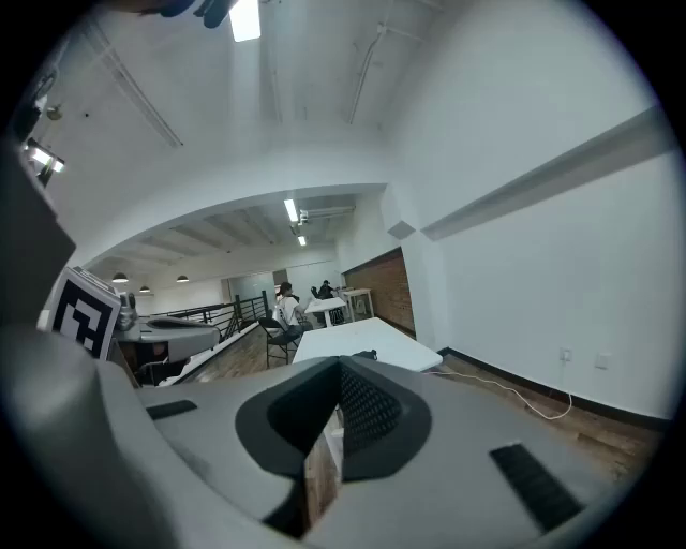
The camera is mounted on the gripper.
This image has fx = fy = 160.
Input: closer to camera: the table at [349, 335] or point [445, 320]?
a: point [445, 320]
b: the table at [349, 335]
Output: b
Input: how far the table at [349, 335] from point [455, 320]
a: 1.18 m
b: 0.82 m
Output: a
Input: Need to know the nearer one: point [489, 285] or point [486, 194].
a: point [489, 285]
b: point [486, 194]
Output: b
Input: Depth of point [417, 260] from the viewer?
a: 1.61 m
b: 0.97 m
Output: a
